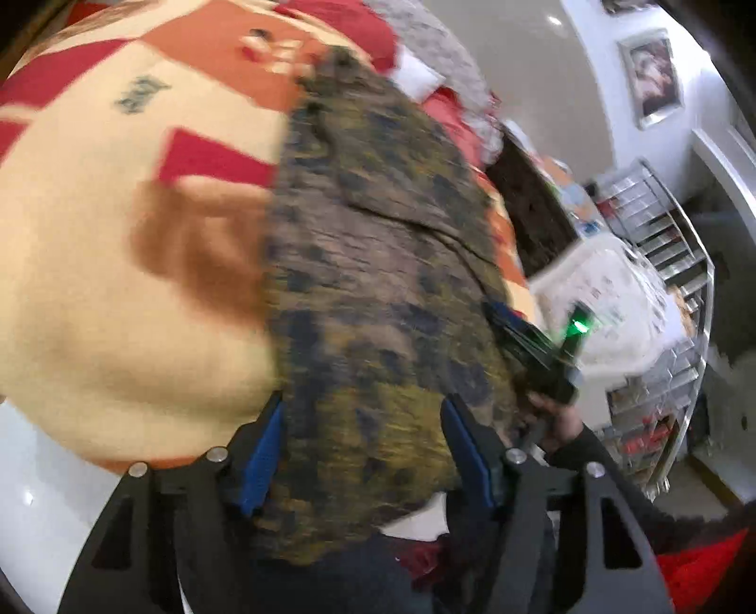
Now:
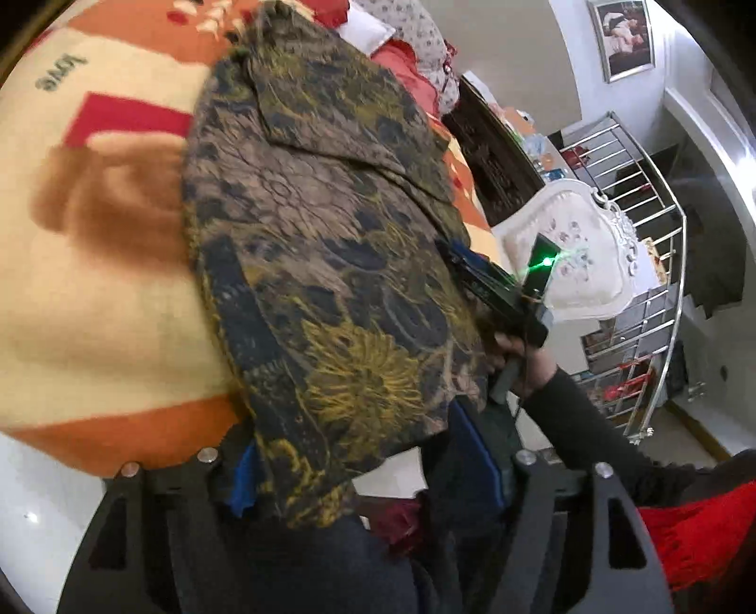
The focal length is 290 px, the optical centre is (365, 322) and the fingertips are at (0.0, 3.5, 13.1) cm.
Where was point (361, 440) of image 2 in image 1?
[419, 487]
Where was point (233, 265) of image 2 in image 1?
[320, 329]
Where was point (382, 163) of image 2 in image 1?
[440, 226]
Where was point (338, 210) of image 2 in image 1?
[404, 275]
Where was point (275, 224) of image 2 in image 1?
[354, 290]
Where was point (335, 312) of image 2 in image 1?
[404, 375]
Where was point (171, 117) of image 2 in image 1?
[254, 167]
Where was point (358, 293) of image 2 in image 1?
[422, 356]
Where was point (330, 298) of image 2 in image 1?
[400, 361]
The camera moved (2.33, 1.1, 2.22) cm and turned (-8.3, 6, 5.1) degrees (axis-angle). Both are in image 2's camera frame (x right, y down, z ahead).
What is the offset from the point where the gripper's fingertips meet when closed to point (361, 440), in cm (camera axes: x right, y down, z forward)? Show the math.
In image 1: (419, 487)
Lens distortion: too large to triangulate
Estimated depth ≈ 13.7 cm
Right of the camera ≈ -0.2 cm
Down from the camera ≈ 5.9 cm
Offset = (right, down, depth) - fingertips = (-0.2, 5.9, 13.7) - (0.0, 3.5, 13.1) = (-0.2, 2.4, 0.6) cm
If I closed now, would that point be between the fingertips? no
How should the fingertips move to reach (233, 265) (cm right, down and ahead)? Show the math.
In image 1: (320, 329)
Lens distortion: too large to triangulate
Estimated depth ≈ 11.9 cm
Right of the camera ≈ -5.9 cm
Down from the camera ≈ -2.6 cm
Offset = (right, down, depth) - fingertips = (-5.9, -2.6, 11.9) - (0.0, 3.5, 13.1) = (-5.9, -6.1, -1.2) cm
If I closed now, would that point be between the fingertips? no
